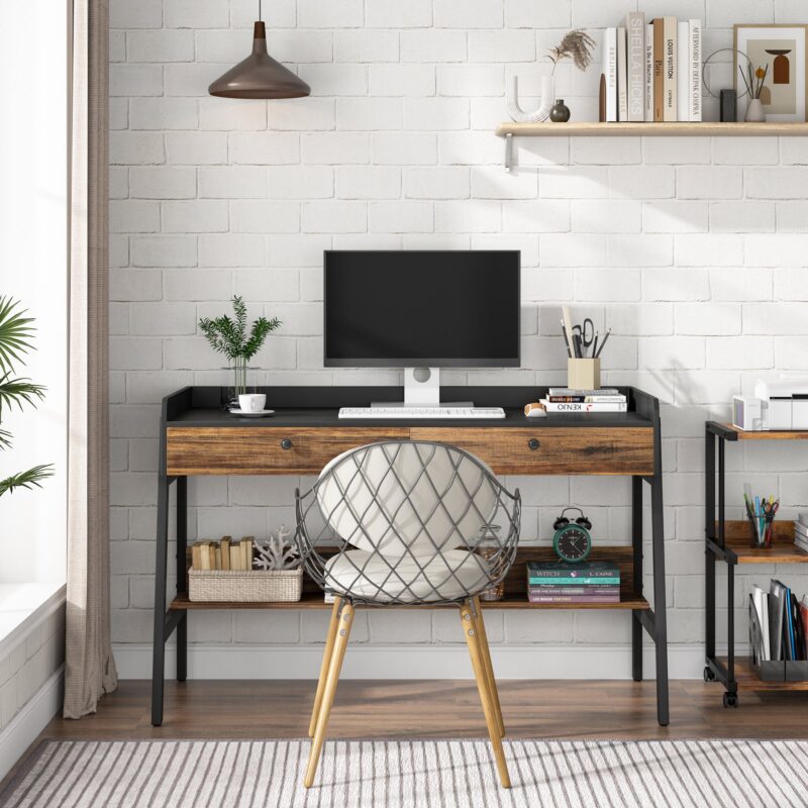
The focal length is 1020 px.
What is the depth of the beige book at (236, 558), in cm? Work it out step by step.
Edge pixels: (235, 542), (236, 570)
True size parallel to the image plane ≈ 8.4 cm
Size in pixels = sqrt((236 - 235)^2 + (570 - 542)^2) = 28 px
Distance = focal length * true size / size in pixels = 1020 * 8.4 / 28 = 306.0 cm
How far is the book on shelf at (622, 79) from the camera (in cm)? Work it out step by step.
Edge pixels: (621, 26), (622, 121)
True size parallel to the image plane ≈ 29.5 cm
Size in pixels = sqrt((622 - 621)^2 + (121 - 26)^2) = 95 px
Distance = focal length * true size / size in pixels = 1020 * 29.5 / 95 = 316.7 cm
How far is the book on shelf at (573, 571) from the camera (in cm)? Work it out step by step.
Edge pixels: (526, 568), (620, 573)
True size parallel to the image plane ≈ 28.7 cm
Size in pixels = sqrt((620 - 526)^2 + (573 - 568)^2) = 94 px
Distance = focal length * true size / size in pixels = 1020 * 28.7 / 94 = 311.4 cm
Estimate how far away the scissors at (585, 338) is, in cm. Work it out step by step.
Edge pixels: (585, 317), (586, 358)
True size parallel to the image plane ≈ 13.2 cm
Size in pixels = sqrt((586 - 585)^2 + (358 - 317)^2) = 41 px
Distance = focal length * true size / size in pixels = 1020 * 13.2 / 41 = 328.4 cm
